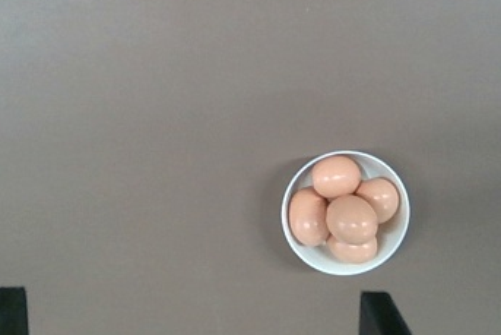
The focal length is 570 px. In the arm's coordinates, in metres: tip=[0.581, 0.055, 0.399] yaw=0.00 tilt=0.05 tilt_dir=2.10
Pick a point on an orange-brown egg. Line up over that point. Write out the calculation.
Orange-brown egg: at (351, 215)
Spot straight below the gripper: (230, 126)
Error right in the image: about 0.107 m
Error up in the image: about -0.071 m
Image right, in the arm's axes = (cos(yaw), sin(yaw)) = (cos(0.00), sin(0.00)) = (1.000, 0.000)
Image up, in the arm's axes = (-sin(yaw), cos(yaw)) = (0.000, 1.000)
Move = error right * image right + error up * image up = 0.107 * (1.000, 0.000) + (-0.071) * (0.000, 1.000) = (0.107, -0.071) m
New position = tip + move = (0.581, 0.055) + (0.107, -0.071) = (0.688, -0.016) m
Length of the move = sqrt(0.107^2 + (-0.071)^2) = 0.128 m
Lined up already (within 0.02 m)? 0.128 >= 0.02, so no
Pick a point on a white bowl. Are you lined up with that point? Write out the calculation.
White bowl: at (317, 256)
Spot straight below the gripper: (230, 126)
Error right in the image: about 0.082 m
Error up in the image: about -0.120 m
Image right, in the arm's axes = (cos(yaw), sin(yaw)) = (cos(0.00), sin(0.00)) = (1.000, 0.000)
Image up, in the arm's axes = (-sin(yaw), cos(yaw)) = (0.000, 1.000)
Move = error right * image right + error up * image up = 0.082 * (1.000, 0.000) + (-0.120) * (0.000, 1.000) = (0.082, -0.120) m
New position = tip + move = (0.581, 0.055) + (0.082, -0.120) = (0.663, -0.065) m
Length of the move = sqrt(0.082^2 + (-0.120)^2) = 0.145 m
Lined up (within 0.02 m)? 0.145 >= 0.02, so no
